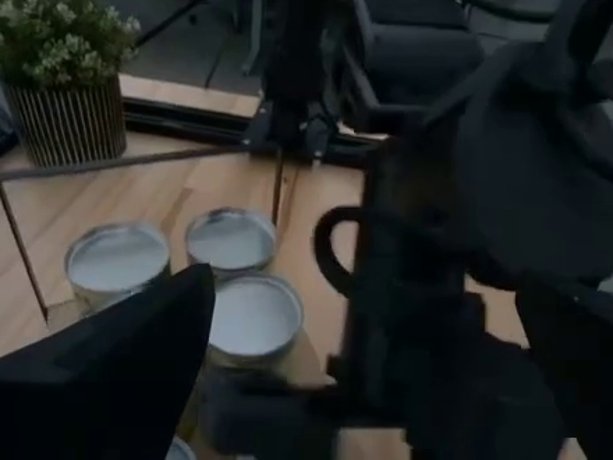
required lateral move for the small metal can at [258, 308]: left
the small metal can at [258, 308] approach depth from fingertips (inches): 6.0
